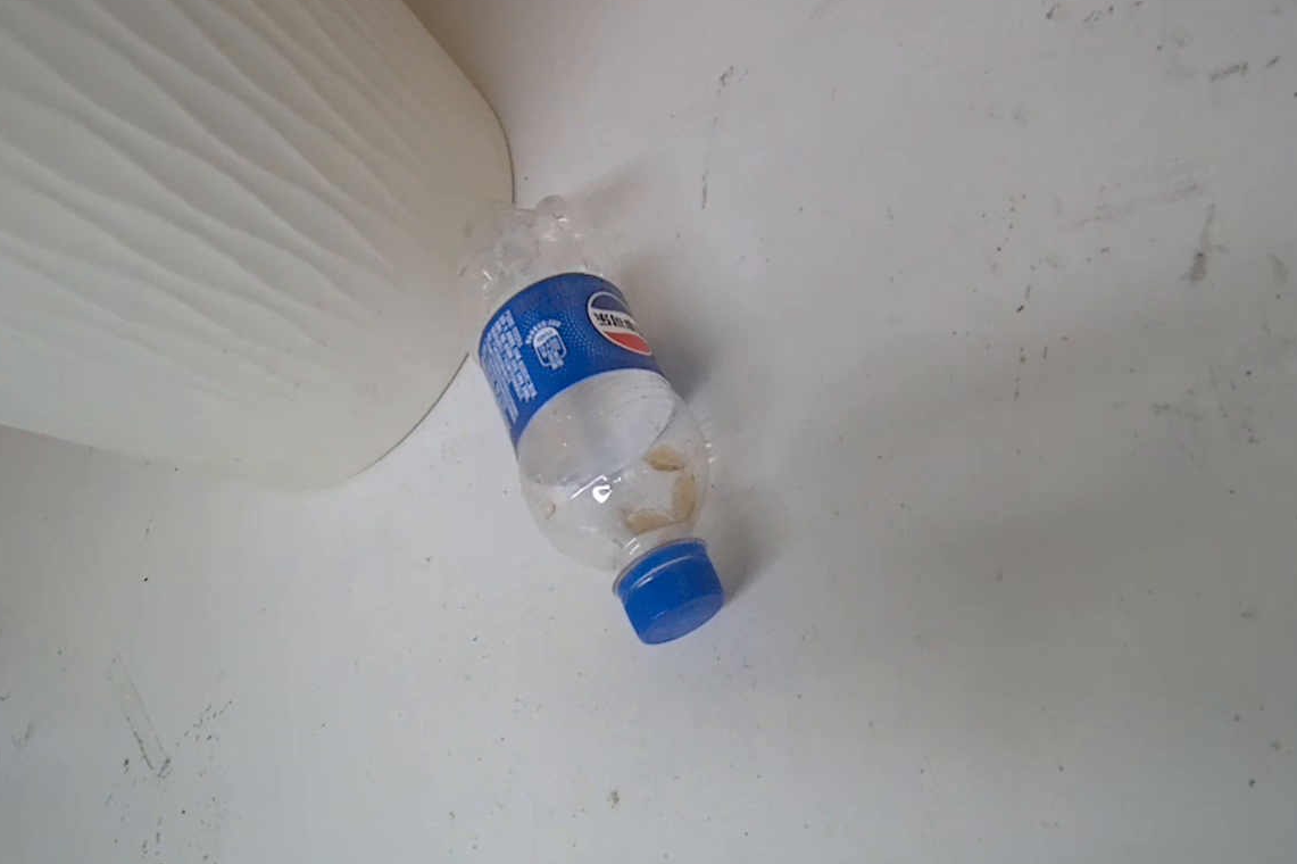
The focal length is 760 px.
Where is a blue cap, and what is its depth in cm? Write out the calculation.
Pixel: (671, 582)
Endpoints: (627, 613), (714, 569)
Size in the image = sqrt((714 - 627)^2 + (613 - 569)^2) = 97 px
True size ≈ 2.9 cm
Distance = focal length * true size / size in the image = 760 * 2.9 / 97 = 22.7 cm
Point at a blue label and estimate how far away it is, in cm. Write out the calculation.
Pixel: (565, 335)
Endpoints: (489, 380), (628, 312)
Size in the image = sqrt((628 - 489)^2 + (380 - 312)^2) = 155 px
True size ≈ 5.1 cm
Distance = focal length * true size / size in the image = 760 * 5.1 / 155 = 25.0 cm
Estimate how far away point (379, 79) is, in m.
0.289
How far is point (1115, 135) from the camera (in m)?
0.235
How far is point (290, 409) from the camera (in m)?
0.304
